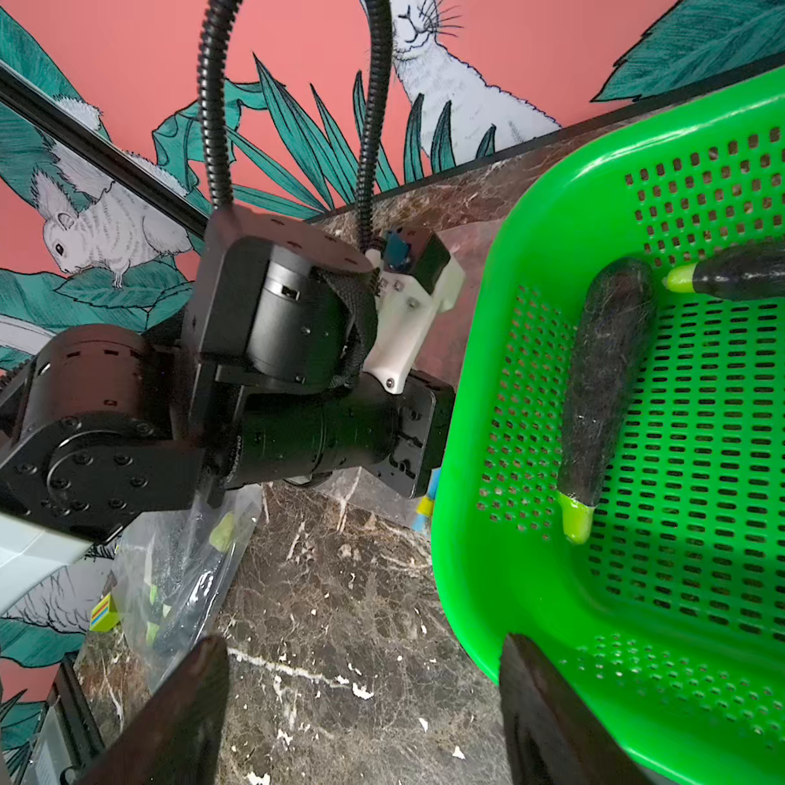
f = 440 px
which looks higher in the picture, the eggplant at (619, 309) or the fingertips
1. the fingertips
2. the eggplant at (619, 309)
2
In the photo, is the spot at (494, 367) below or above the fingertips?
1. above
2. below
1
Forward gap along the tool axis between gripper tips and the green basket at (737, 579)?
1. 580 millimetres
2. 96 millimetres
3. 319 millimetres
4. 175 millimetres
2
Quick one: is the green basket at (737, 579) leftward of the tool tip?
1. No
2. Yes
1
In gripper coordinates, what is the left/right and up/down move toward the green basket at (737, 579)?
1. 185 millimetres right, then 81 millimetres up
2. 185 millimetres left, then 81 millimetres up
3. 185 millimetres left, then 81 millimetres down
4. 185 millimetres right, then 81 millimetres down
4
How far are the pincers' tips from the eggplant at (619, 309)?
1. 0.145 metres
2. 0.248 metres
2
